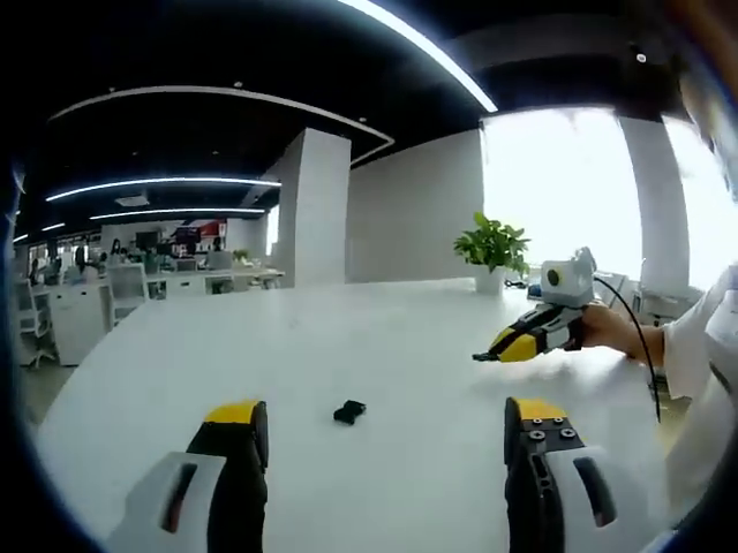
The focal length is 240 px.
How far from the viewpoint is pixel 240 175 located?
146.51 inches

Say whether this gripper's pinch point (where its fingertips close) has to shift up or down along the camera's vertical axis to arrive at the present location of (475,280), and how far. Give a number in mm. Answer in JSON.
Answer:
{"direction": "up", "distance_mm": 91}

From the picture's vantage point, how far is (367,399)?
225 millimetres

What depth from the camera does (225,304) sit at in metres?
0.597

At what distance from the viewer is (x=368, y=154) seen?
3390mm

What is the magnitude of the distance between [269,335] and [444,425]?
32.3 cm

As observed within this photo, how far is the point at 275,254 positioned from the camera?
3.195m

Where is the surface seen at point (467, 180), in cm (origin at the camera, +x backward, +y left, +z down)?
(-248.6, -102.1, -125.7)

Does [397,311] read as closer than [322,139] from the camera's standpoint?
Yes

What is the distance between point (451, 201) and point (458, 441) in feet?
9.400

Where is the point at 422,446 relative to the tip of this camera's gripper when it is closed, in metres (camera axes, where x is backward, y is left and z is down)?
(-0.033, -0.036, 0.071)

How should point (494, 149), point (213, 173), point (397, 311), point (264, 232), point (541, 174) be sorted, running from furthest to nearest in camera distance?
point (264, 232) > point (213, 173) > point (494, 149) > point (541, 174) > point (397, 311)

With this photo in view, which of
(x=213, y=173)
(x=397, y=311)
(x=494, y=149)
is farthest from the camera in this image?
(x=213, y=173)

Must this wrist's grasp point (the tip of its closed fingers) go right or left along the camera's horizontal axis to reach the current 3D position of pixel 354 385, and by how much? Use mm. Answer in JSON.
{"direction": "left", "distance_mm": 24}

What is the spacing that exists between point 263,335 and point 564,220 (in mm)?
2543

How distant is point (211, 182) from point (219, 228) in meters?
1.000

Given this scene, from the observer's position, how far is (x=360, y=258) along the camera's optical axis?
12.500 ft

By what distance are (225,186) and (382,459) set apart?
543.7 cm

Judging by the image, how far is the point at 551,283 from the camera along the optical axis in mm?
278

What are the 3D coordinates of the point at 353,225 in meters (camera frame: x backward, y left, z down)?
(-3.884, 0.421, -1.044)

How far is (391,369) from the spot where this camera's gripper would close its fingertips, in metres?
0.179

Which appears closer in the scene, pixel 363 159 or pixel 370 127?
pixel 370 127

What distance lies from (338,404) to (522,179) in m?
2.719

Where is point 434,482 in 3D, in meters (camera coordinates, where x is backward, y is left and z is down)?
(-0.120, -0.036, 0.127)

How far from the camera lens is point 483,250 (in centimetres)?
100.4

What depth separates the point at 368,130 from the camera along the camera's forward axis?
2.742 metres

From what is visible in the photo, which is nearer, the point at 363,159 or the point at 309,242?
the point at 309,242
